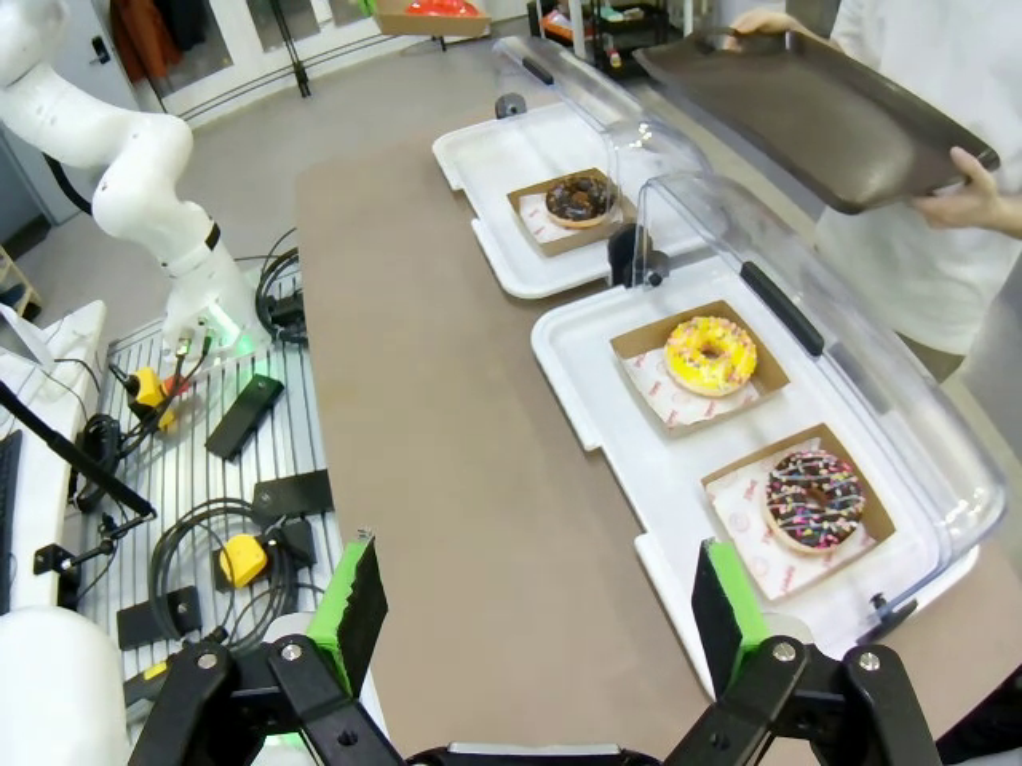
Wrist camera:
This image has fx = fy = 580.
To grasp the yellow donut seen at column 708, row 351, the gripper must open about 9 cm.
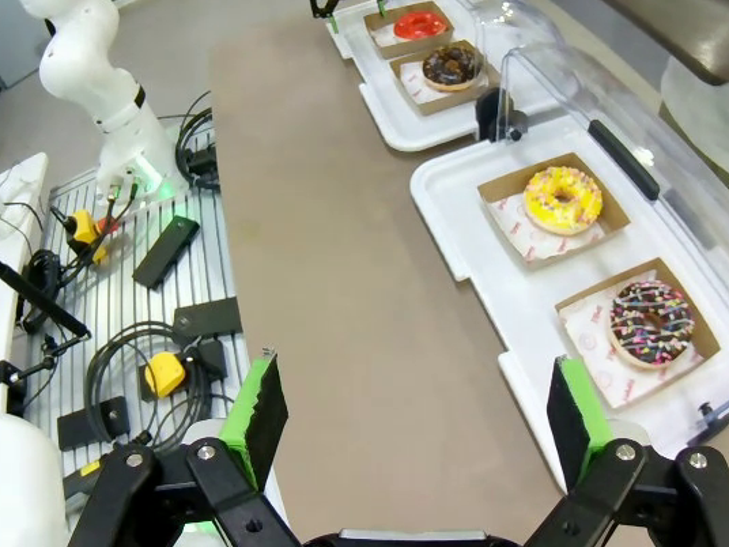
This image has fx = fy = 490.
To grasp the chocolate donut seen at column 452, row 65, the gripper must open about 8 cm.
